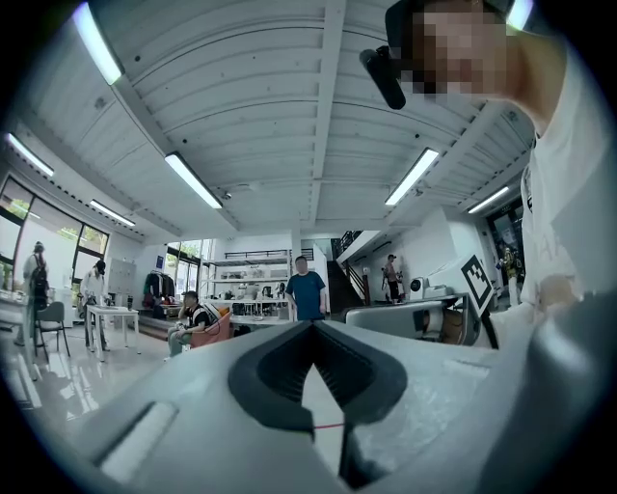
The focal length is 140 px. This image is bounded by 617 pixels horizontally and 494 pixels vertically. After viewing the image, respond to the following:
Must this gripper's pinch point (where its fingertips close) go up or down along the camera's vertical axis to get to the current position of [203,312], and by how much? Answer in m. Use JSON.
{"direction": "down", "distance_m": 0.892}

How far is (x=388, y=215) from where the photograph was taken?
3468 millimetres

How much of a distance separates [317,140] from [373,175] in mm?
1189

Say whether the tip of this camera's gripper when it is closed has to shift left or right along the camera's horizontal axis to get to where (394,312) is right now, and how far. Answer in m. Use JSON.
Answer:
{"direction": "right", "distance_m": 0.069}

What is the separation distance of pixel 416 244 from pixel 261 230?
4.475 m

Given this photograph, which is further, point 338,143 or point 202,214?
point 202,214

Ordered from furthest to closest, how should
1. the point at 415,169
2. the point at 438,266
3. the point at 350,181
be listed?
the point at 438,266 > the point at 350,181 > the point at 415,169

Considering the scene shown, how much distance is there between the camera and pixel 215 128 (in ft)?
3.923

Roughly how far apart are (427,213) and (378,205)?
176.4cm

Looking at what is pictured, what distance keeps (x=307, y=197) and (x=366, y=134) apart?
4.941 ft

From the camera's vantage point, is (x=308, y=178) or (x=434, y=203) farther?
(x=434, y=203)

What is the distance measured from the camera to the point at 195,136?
119.8cm

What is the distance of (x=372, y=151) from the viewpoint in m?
1.708

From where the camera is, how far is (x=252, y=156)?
1686mm

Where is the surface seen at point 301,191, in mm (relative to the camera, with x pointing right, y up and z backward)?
(-166, 1022, -2500)

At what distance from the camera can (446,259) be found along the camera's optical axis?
2.848m

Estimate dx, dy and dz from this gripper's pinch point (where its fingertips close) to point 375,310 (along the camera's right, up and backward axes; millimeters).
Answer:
(53, -4, -14)

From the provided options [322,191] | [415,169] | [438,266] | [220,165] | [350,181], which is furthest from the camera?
[438,266]

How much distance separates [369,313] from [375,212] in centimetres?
371.0

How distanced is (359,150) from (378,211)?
1.963 meters

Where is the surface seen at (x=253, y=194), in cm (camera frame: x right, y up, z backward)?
(-104.2, 98.4, -245.2)

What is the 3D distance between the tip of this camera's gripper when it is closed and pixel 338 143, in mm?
2064

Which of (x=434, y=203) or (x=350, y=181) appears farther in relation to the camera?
(x=434, y=203)

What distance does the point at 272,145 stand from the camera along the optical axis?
1564 mm

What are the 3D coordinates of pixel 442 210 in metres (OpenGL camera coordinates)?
(3.321, 0.958, -2.890)

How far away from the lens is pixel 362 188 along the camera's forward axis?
2481 mm

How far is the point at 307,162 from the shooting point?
189.1 cm
